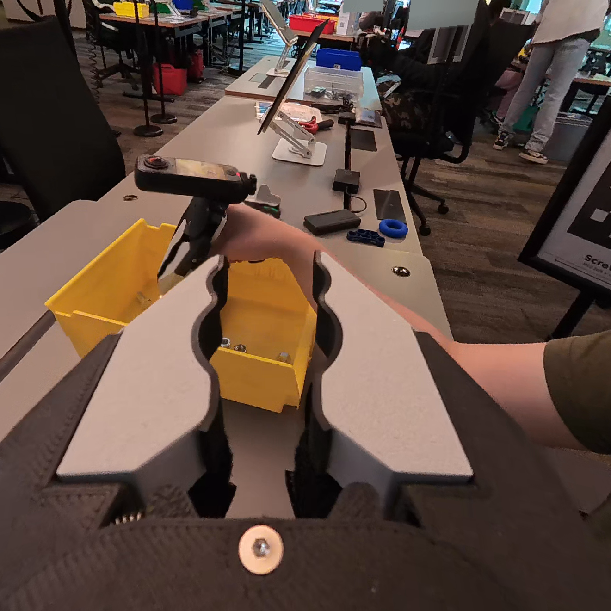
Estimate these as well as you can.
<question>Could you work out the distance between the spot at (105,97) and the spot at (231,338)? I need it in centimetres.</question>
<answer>around 438.5 cm</answer>
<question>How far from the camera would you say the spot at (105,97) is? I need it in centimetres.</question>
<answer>around 367.3 cm</answer>
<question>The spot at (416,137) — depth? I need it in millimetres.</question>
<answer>around 2010 mm</answer>
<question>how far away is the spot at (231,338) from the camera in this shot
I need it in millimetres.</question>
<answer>around 521 mm</answer>
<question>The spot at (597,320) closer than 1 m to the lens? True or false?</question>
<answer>false</answer>
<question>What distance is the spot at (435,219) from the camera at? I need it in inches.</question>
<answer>around 100.2 in</answer>
